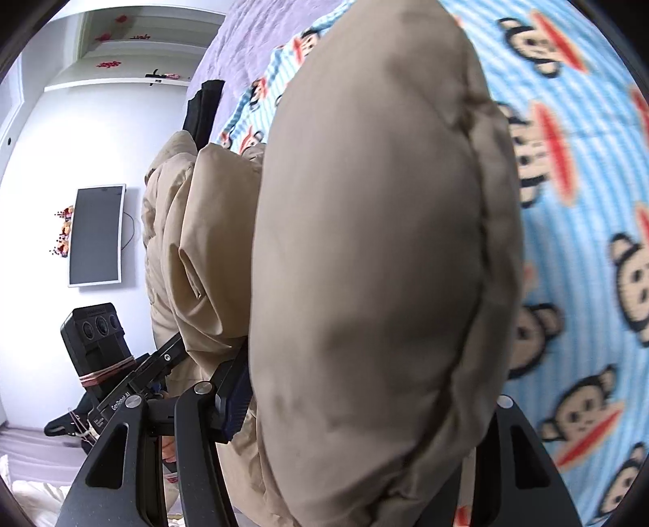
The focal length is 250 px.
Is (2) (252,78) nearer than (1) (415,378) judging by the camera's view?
No

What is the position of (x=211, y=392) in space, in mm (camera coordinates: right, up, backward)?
(-36, -39, -73)

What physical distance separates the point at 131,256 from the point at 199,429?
1.874 meters

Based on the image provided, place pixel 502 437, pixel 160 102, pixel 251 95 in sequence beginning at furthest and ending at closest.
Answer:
pixel 160 102
pixel 251 95
pixel 502 437

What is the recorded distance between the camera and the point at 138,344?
1364 millimetres

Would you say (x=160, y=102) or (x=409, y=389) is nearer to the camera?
(x=409, y=389)

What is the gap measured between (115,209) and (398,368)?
197.7 centimetres

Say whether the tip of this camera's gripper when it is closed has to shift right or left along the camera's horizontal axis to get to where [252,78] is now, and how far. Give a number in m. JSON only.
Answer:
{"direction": "left", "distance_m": 0.145}

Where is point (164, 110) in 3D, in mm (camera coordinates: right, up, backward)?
(-1365, 1484, -1538)

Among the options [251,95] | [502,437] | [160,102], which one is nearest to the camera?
[502,437]

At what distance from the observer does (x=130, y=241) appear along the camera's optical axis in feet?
4.626

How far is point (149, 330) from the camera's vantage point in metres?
1.435

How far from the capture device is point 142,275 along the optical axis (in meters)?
1.450

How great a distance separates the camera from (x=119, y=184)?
1.313 meters

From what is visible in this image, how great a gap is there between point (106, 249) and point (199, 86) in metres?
1.194

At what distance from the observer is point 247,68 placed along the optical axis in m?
0.429

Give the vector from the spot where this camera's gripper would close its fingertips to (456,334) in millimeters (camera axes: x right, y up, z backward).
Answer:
(31, 23, 78)

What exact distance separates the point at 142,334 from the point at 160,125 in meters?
1.718

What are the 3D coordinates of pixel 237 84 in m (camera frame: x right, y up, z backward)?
(-0.198, 0.476, -0.456)

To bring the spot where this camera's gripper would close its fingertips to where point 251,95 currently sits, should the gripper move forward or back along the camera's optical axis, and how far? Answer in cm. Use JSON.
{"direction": "forward", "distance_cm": 25.8}

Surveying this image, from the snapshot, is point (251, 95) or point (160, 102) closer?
point (251, 95)

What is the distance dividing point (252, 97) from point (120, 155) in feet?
5.950

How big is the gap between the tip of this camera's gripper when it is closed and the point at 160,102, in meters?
2.544

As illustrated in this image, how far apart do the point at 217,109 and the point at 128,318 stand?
1.477 meters

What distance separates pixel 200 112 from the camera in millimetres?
576

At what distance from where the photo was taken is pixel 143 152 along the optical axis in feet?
4.806

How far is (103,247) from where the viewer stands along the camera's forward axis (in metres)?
1.218
